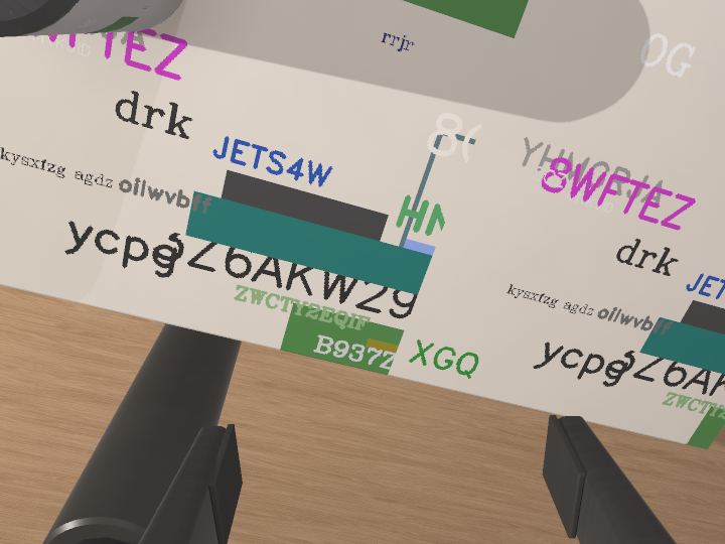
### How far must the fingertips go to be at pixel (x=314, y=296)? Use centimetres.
~21.0 centimetres

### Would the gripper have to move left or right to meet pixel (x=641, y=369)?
right

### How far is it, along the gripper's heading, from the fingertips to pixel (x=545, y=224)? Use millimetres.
~204 millimetres

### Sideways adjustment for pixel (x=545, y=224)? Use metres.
right by 0.098 metres

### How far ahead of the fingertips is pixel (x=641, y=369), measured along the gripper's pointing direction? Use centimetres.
~20.8 centimetres

